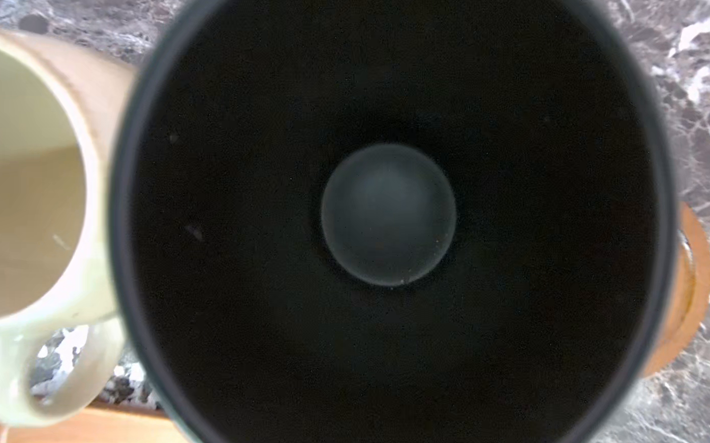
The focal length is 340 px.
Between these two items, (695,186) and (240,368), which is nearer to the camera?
(240,368)

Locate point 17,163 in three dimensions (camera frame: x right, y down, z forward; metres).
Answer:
(-0.151, -0.024, 0.177)

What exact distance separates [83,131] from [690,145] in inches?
10.81

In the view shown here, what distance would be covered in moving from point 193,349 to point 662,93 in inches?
9.63

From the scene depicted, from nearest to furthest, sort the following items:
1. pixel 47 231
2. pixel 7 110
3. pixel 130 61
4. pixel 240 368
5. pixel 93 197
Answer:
pixel 240 368 < pixel 93 197 < pixel 7 110 < pixel 47 231 < pixel 130 61

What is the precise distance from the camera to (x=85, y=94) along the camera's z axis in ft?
0.386

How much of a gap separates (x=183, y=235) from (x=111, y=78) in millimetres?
91

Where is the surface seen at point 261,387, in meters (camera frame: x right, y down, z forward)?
(-0.019, 0.032, 0.073)

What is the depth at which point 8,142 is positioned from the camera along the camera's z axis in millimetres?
170

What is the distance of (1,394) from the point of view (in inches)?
5.22

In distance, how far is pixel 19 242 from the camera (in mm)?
164

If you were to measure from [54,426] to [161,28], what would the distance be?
0.229 m

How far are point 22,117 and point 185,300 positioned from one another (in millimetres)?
156

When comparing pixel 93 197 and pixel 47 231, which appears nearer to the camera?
pixel 93 197

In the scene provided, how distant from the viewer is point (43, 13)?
0.725 feet

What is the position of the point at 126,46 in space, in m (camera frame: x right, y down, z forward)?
(-0.126, -0.091, 0.215)

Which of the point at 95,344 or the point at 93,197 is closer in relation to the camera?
the point at 93,197

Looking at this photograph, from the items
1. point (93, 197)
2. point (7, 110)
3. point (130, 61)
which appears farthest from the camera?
point (130, 61)

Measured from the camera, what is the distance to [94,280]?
0.120 m

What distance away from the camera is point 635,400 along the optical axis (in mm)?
180

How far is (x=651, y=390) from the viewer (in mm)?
178

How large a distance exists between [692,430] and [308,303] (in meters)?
0.244

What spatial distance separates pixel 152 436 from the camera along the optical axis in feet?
0.712
